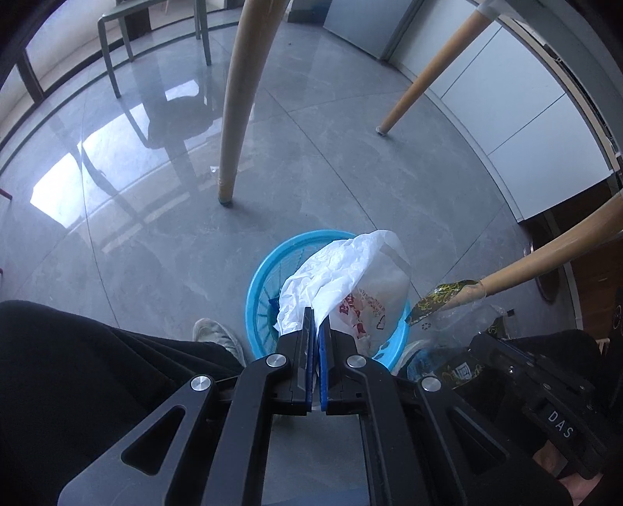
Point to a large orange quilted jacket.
I can't find the large orange quilted jacket in this picture.
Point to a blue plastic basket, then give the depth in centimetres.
(261,272), 33.3cm
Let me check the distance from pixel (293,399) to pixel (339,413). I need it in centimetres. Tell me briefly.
About 1.6cm apart.
